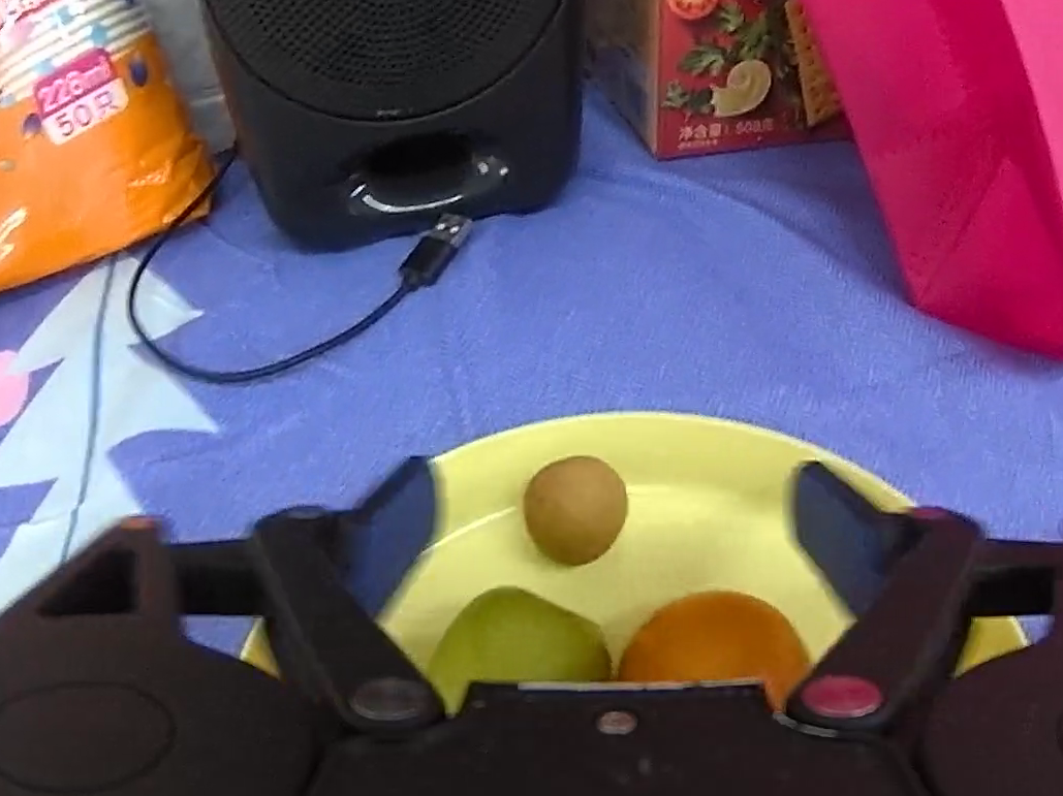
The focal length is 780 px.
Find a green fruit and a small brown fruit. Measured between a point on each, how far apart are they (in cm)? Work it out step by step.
Green fruit: at (518, 639), depth ≈ 13.5 cm
Small brown fruit: at (576, 510), depth ≈ 17.1 cm
Offset across the image ≈ 1.9 cm
Depth offset = 17.1 − 13.5 = 3.6 cm
Straight-line distance = √(offset across the image² + depth offset²) = √(1.9² + 3.6²) = 4.1 cm
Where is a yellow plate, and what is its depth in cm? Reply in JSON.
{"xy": [688, 464], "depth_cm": 19.4}
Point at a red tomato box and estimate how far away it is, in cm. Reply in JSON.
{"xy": [719, 20], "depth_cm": 27.5}
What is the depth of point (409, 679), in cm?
6.2
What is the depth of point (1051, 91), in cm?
18.7
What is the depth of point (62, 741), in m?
0.043
